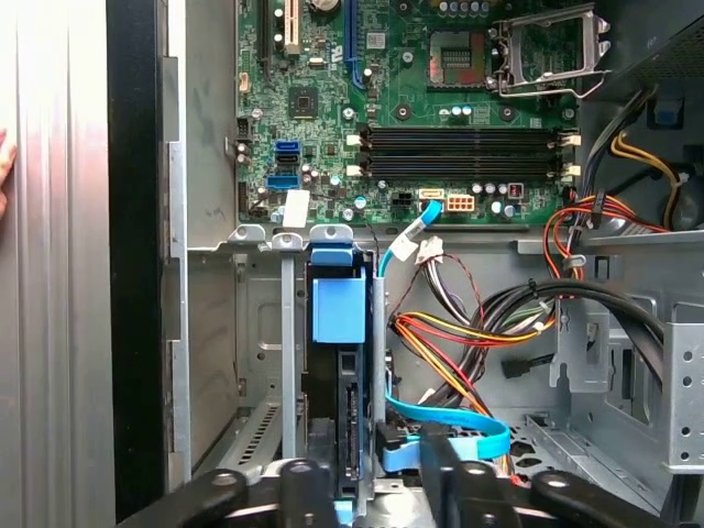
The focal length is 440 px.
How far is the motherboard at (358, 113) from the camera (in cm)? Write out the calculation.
True span ≈ 24.2 cm
Endpoints: (238, 113), (576, 113)
Span in the image = 576 − 238 = 338 px
Distance from the camera = focal length × true span ÷ span in the image = 440 × 24.2 ÷ 338 = 31.5 cm
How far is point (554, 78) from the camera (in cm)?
29.2
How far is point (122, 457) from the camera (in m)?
0.16
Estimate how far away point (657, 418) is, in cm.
22.9
